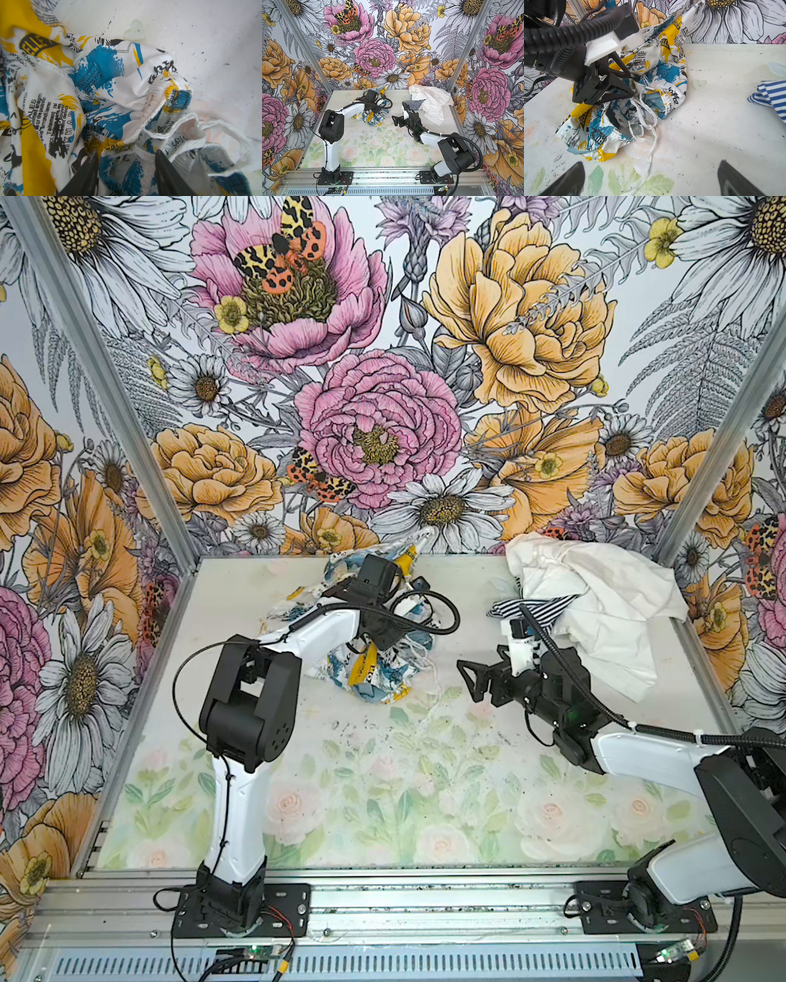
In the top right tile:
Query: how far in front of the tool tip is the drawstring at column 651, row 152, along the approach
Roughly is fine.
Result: About 0.11 m along the axis.
